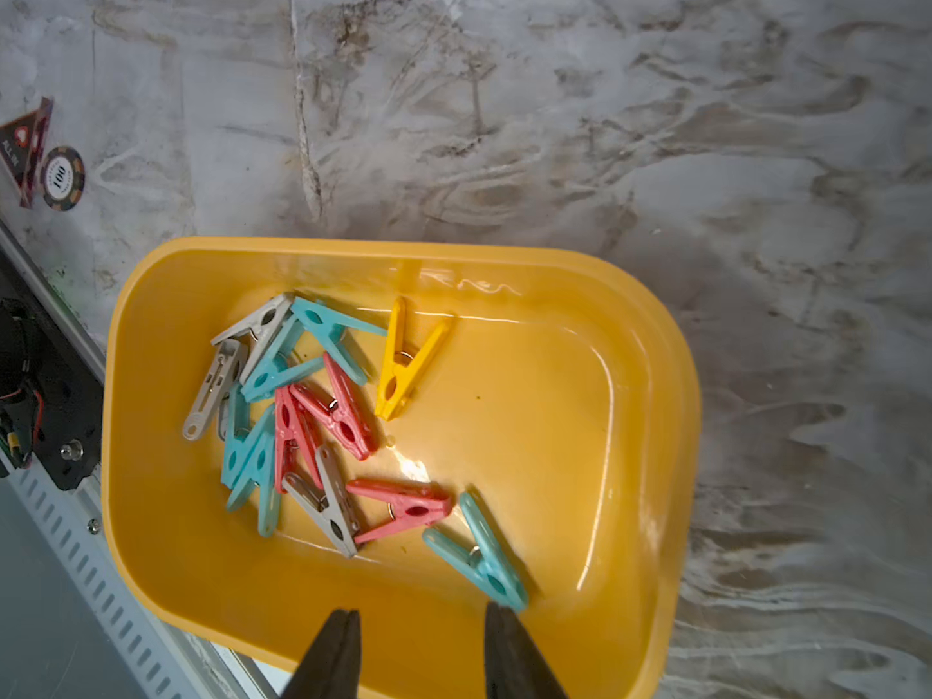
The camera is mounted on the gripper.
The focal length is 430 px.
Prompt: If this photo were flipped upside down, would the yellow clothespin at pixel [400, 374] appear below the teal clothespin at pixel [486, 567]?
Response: yes

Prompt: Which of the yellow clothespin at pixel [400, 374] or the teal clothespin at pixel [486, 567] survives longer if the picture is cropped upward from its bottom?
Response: the yellow clothespin

